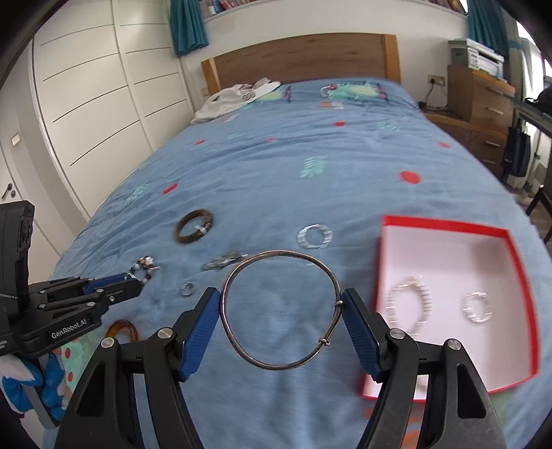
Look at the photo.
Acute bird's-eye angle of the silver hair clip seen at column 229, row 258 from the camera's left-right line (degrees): 18°
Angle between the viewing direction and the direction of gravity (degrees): 50°
